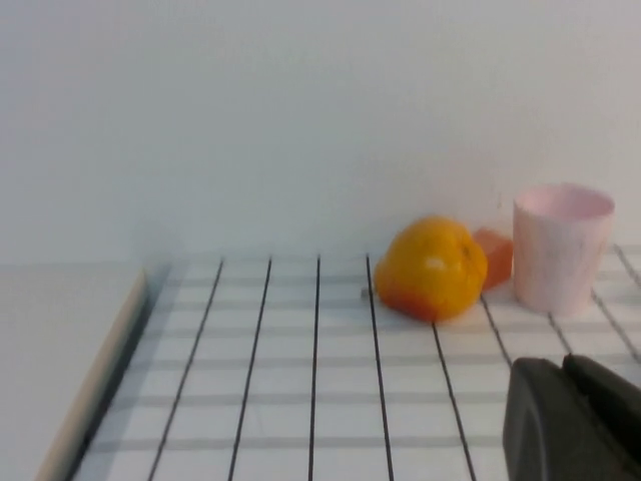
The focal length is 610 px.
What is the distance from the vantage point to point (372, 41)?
0.516m

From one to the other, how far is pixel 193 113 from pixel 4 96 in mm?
167

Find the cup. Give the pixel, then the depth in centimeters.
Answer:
(561, 247), 48.2 centimeters

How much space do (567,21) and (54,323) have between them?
1.644 ft

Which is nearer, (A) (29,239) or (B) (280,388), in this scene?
(B) (280,388)

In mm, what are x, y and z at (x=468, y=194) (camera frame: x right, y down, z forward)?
(140, -50, 589)

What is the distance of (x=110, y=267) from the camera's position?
614 mm

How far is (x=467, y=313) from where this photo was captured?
1.700 ft

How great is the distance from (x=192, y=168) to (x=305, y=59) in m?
0.149

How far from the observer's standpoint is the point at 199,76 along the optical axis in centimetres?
53.3

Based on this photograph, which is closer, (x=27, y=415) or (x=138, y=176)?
(x=27, y=415)

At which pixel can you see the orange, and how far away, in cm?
(430, 268), 47.5 cm

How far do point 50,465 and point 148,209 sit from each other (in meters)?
0.275

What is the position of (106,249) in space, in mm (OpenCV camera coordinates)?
(-219, 3, 621)

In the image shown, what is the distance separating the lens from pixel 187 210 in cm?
59.9

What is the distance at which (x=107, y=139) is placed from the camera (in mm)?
564

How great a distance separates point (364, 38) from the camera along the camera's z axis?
51.5 cm

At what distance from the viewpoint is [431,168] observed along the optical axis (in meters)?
0.576

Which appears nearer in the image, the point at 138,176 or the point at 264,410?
the point at 264,410
